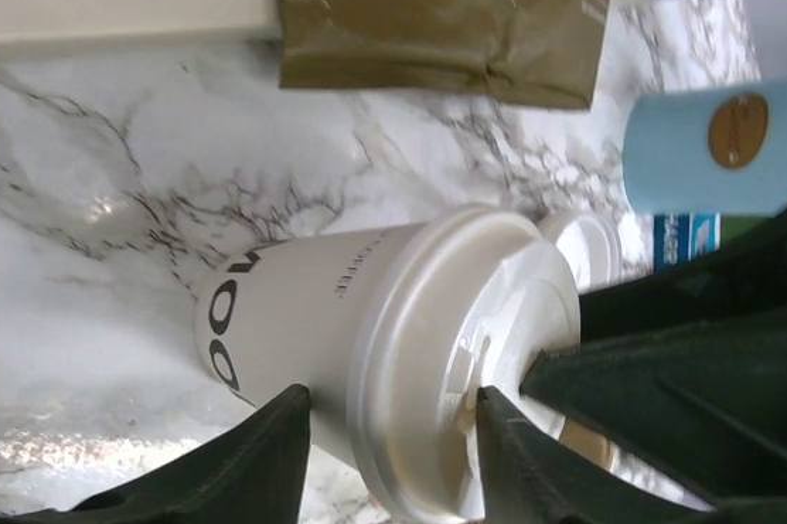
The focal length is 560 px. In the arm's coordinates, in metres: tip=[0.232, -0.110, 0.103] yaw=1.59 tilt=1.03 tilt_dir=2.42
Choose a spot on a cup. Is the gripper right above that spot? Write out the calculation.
Cup: pixel (391, 320)
Going straight down, the gripper lands at: (211, 344)
Error right in the picture ≈ -0.017 m (measured in the arm's xy plane; from this camera angle, the point appears right of the landing spot)
Error up in the picture ≈ 0.024 m
Picture right, in the arm's axes = (cos(yaw), sin(yaw)) = (cos(1.59), sin(1.59)) = (-0.019, 1.000)
Picture up, in the arm's axes = (-sin(yaw), cos(yaw)) = (-1.000, -0.019)
Move = error right × picture right + error up × picture up = -0.017 × (-0.019, 1.000) + 0.024 × (-1.000, -0.019) = (-0.024, -0.017) m
Target = tip + move = (0.232, -0.110) + (-0.024, -0.017) = (0.208, -0.127) m
Distance to move = √((-0.024)² + (-0.017)²) = 0.029 m
Lined up (within 0.02 m)? 0.029 ≥ 0.02, so no
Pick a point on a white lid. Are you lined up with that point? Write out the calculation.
White lid: pixel (586, 238)
Going straight down, the gripper lands at: (211, 344)
Error right in the picture ≈ 0.265 m
Error up in the picture ≈ 0.034 m
Picture right, in the arm's axes = (cos(yaw), sin(yaw)) = (cos(1.59), sin(1.59)) = (-0.019, 1.000)
Picture up, in the arm's axes = (-sin(yaw), cos(yaw)) = (-1.000, -0.019)
Move = error right × picture right + error up × picture up = 0.265 × (-0.019, 1.000) + 0.034 × (-1.000, -0.019) = (-0.039, 0.264) m
Target = tip + move = (0.232, -0.110) + (-0.039, 0.264) = (0.193, 0.154) m
Distance to move = √((-0.039)² + 0.264²) = 0.267 m
Lined up (within 0.02 m)? 0.267 ≥ 0.02, so no
